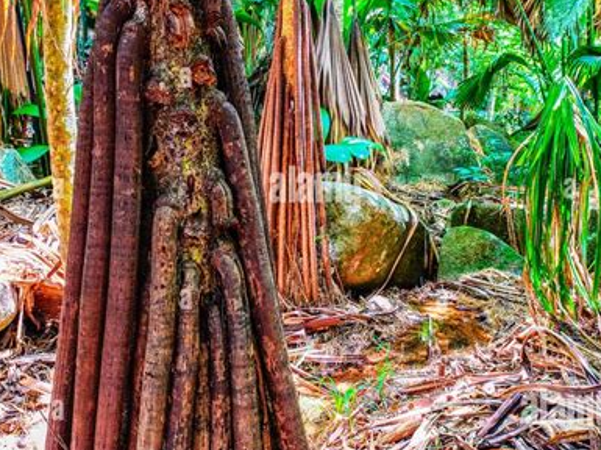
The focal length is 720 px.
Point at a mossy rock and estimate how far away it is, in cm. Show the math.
Pixel: (372, 238)
Edges: (323, 182), (414, 285)
Size in pixels = sqrt((414 - 323)**2 + (285 - 182)**2) = 137 px
Actual size ~ 71.7 cm
Distance from the camera = focal length * actual size / size in pixels = 720 * 71.7 / 137 = 376.8 cm
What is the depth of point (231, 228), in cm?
147.5
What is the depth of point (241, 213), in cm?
147.0
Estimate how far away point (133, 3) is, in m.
1.426
